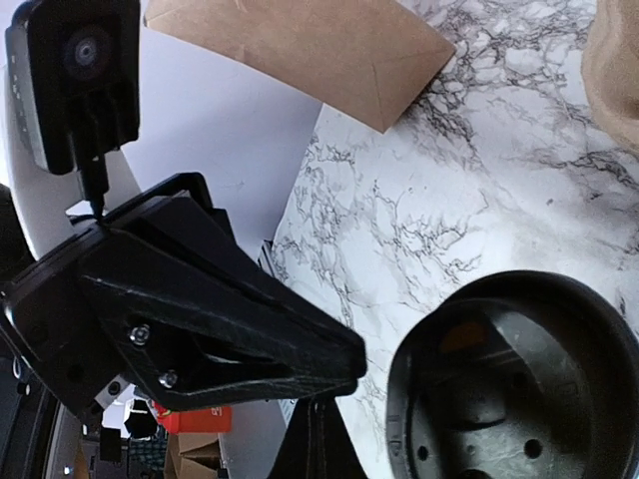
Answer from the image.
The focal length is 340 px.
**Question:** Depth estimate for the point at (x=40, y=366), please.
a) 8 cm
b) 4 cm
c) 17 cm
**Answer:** a

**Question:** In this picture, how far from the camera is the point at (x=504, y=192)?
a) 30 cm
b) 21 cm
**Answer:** b

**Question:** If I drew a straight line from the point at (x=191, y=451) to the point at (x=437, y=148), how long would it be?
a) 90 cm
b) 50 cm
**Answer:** a

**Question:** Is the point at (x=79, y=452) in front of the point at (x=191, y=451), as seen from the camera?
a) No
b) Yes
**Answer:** a

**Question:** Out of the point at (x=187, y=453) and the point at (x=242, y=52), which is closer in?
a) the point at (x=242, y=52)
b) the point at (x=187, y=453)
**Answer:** a

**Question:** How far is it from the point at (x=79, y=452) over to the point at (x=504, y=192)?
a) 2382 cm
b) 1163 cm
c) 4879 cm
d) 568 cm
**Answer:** d

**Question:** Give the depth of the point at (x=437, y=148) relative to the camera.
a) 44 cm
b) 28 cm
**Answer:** b

